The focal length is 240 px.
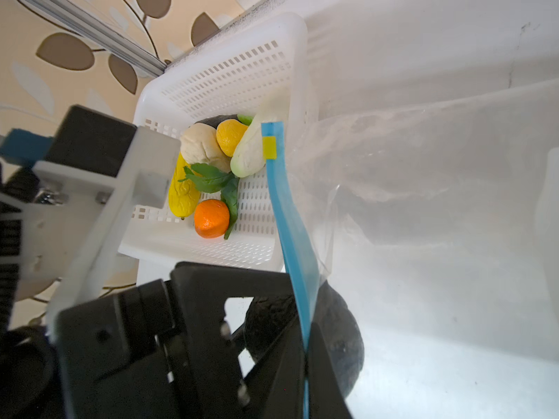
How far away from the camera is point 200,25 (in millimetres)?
547

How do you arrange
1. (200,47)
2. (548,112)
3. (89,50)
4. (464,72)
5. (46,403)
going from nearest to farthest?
1. (46,403)
2. (548,112)
3. (464,72)
4. (200,47)
5. (89,50)

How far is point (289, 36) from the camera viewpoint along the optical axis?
249 mm

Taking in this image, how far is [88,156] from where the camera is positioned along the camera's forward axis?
4.28 inches

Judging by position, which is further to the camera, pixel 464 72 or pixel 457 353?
pixel 464 72

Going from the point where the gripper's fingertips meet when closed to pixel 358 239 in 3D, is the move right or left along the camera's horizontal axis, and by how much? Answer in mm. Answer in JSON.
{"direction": "right", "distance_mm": 84}

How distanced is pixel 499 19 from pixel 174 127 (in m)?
0.50

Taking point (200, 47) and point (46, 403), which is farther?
point (200, 47)

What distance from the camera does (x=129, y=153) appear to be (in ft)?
0.38

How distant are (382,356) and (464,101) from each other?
0.26 m

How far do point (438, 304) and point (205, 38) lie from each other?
68.1 centimetres

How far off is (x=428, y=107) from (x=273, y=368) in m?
0.27

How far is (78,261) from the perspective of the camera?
0.325 ft

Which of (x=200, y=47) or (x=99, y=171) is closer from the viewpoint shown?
(x=99, y=171)

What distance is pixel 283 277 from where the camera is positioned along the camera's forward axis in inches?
4.55

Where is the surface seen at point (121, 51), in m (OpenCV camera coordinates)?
(-0.386, -0.366, 0.619)

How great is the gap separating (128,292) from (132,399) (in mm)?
29

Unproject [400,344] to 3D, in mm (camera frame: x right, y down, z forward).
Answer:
(122, 127, 227)

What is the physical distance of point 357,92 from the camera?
0.959 feet

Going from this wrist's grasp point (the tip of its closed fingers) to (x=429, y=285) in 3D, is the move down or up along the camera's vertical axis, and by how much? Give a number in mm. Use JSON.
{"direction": "down", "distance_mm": 22}

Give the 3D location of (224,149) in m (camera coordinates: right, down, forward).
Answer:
(-0.083, -0.089, 0.376)

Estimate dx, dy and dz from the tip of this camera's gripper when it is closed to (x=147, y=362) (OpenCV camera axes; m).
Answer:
(-0.047, -0.007, -0.023)

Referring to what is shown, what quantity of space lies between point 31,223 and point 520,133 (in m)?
0.33

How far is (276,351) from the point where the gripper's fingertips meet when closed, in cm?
1.8

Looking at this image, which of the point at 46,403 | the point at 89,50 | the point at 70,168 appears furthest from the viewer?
the point at 89,50

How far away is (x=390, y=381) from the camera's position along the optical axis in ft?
0.75

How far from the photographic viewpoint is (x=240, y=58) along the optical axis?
0.30 m
